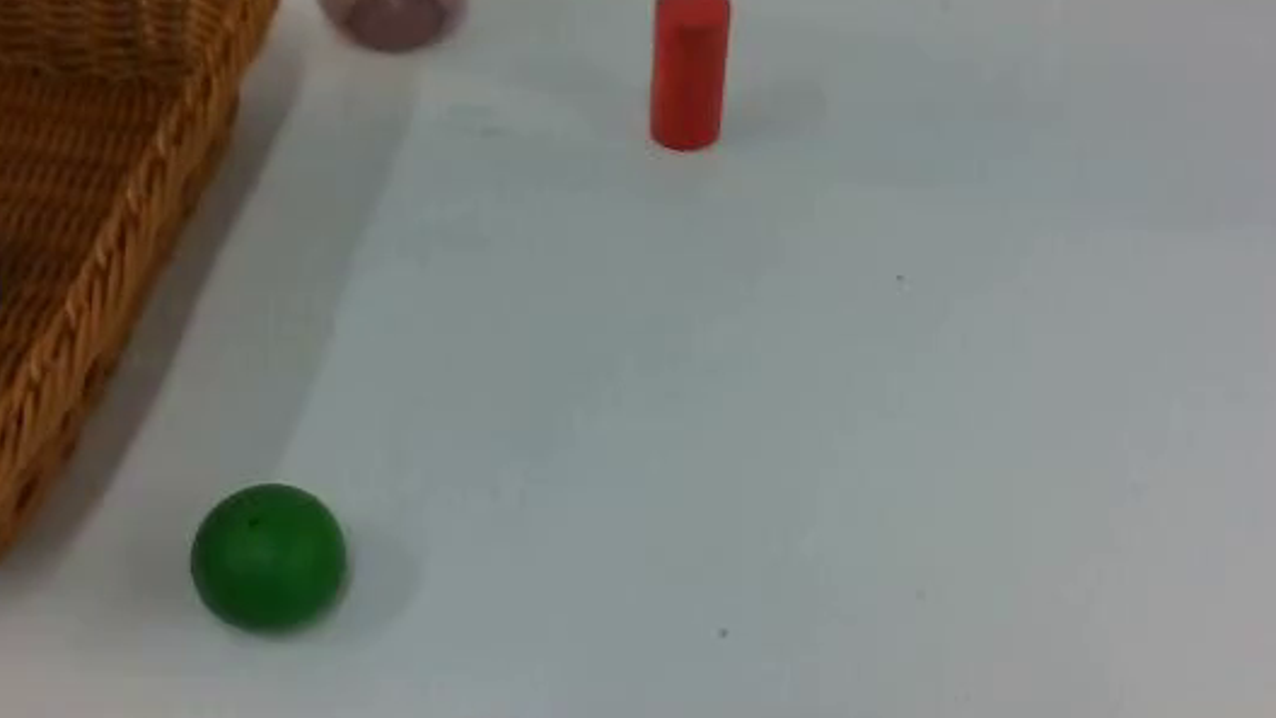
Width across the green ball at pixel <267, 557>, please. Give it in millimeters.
Something like 44 mm.

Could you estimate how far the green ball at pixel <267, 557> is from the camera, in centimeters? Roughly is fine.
The camera is 42 cm from the green ball at pixel <267, 557>.

